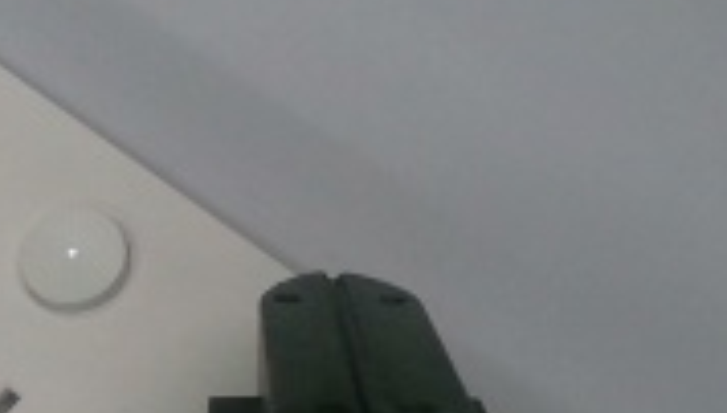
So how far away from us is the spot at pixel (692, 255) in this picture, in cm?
~16.5 centimeters.
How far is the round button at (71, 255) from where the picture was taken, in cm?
~11.1 centimeters.
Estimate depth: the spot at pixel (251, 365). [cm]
~10.8 centimeters.
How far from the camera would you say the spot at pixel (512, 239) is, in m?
~0.161 meters.
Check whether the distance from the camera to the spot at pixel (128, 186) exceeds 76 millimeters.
Yes.
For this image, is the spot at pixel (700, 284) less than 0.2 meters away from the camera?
Yes.
